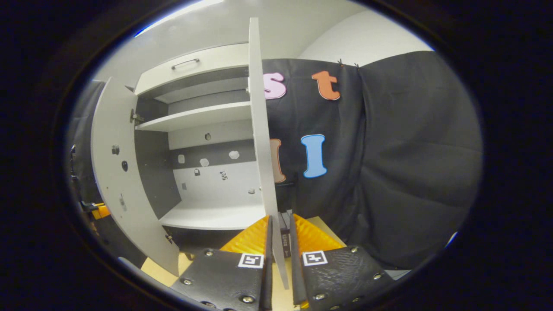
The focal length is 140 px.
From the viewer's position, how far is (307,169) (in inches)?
35.63

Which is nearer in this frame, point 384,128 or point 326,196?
point 384,128

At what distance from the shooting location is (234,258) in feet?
0.204

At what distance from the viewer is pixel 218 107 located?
359mm

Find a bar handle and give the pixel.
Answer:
(185, 64)

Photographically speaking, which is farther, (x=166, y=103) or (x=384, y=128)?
(x=384, y=128)

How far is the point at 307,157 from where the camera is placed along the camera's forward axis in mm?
889

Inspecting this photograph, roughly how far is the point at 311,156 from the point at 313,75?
2.168 ft

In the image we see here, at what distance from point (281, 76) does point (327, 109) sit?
406 millimetres

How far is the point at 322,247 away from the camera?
7.9 cm

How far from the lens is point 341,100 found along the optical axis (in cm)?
84.4

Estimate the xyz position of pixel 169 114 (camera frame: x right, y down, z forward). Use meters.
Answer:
(-0.581, -0.272, 0.543)

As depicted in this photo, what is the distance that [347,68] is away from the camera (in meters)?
0.785

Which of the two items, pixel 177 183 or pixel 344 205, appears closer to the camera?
pixel 177 183

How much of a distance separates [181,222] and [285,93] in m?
1.000

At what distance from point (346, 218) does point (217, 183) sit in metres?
1.154

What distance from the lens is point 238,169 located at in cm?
68.9

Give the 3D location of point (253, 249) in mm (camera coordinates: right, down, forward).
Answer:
(-17, 76, 80)
